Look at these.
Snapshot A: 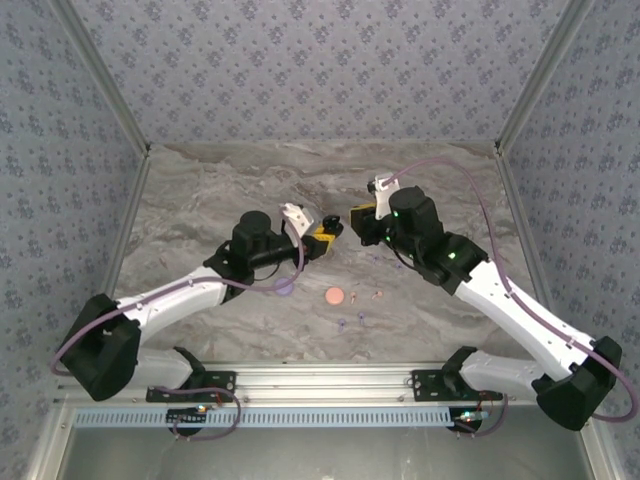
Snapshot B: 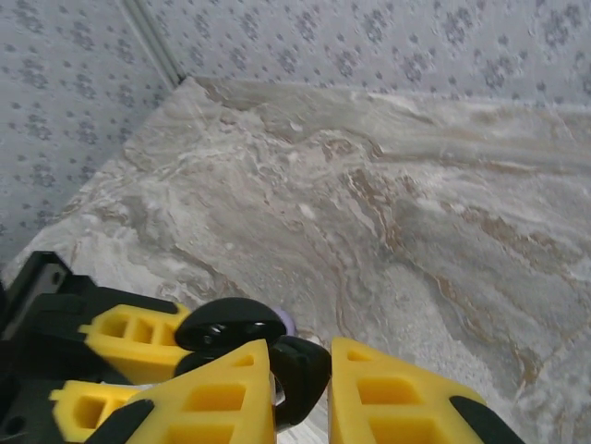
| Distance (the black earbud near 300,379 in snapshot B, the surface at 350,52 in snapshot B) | 23.4 inches |
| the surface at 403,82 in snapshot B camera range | 23.0 inches |
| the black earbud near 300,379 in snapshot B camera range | 3.5 inches |
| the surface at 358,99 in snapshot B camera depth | 23.6 inches |
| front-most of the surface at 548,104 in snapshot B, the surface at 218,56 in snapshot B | the surface at 548,104 in snapshot B |
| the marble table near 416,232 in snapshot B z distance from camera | 16.8 inches |
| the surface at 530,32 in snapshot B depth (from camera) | 17.5 inches |
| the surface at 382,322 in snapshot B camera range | 14.8 inches |
